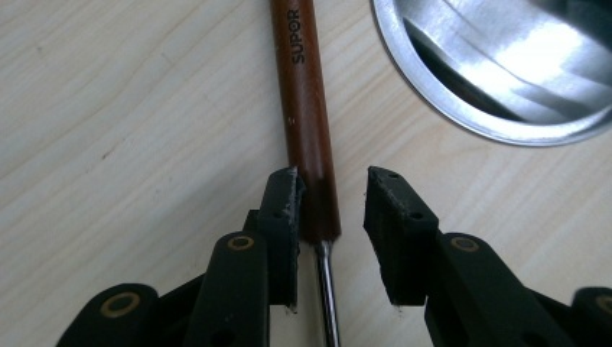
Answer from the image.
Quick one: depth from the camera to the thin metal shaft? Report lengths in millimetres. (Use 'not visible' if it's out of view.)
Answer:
124 mm
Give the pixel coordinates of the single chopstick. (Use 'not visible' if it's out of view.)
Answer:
not visible
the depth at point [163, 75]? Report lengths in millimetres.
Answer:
132 mm
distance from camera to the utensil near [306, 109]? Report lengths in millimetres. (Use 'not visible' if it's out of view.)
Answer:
123 mm
